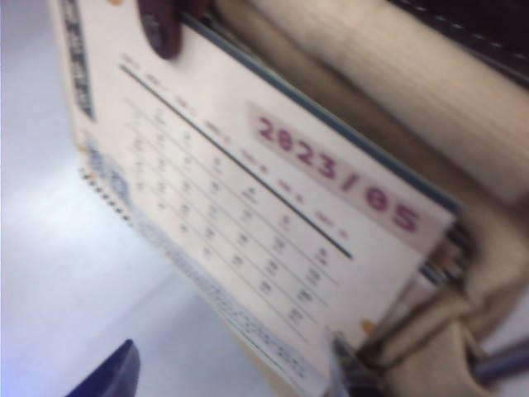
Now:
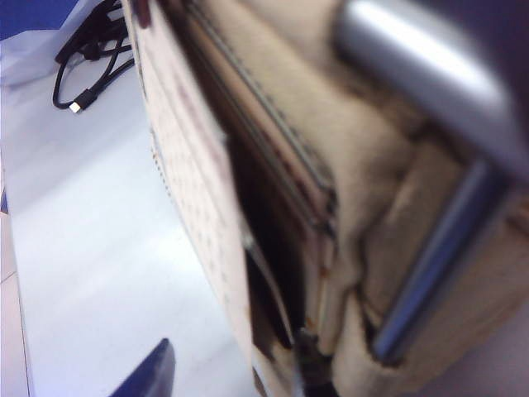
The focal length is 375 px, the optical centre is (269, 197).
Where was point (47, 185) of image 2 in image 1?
out of view
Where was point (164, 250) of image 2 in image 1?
[34, 206]
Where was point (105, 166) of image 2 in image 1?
out of view
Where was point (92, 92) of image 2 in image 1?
out of view
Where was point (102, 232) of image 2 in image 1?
out of view
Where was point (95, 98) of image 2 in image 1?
out of view
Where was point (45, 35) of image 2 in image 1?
out of view
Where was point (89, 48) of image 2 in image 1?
out of view
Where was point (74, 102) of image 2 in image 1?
out of view
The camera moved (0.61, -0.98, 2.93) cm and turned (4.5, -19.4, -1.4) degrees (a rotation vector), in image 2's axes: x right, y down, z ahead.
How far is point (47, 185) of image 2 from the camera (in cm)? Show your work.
In image 1: out of view, so can't triangulate
Estimated depth ≈ 30.4 cm
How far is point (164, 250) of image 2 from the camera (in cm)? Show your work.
In image 1: (34, 206)
Lens distortion: small
With the camera's turn undone = (34, 206) rotated by (-4.5, 19.4, 1.4) degrees = (184, 229)
Shift in y = 229 - 250 = -21 px
Pixels from centre = 229 - 197 = 32 px
Depth = (focal length * move down - pixels from centre * move ahead) / shift = (375 * (-0.98) - 32 * 2.93) / (-21) = (-367.5 - 93.76) / (-21) = -461.26 / (-21) = 22.0 cm
